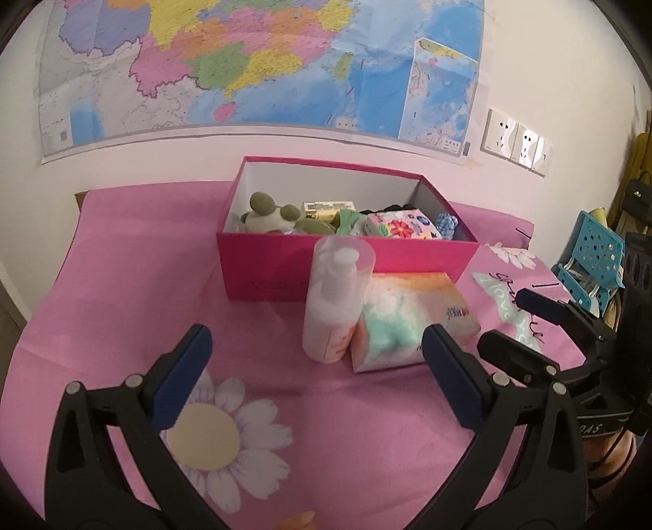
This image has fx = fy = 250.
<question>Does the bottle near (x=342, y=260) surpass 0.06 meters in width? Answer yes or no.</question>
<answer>No.</answer>
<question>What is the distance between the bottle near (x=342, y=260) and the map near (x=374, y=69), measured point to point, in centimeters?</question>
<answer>31.5 centimeters or so.</answer>
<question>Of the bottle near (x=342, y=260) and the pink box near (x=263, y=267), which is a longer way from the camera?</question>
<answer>The more distant is the pink box.</answer>
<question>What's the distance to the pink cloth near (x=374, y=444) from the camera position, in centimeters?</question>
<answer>I'd estimate 15.8 centimeters.</answer>
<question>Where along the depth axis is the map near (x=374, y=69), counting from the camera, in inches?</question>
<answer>I'd say 11.4 inches.</answer>
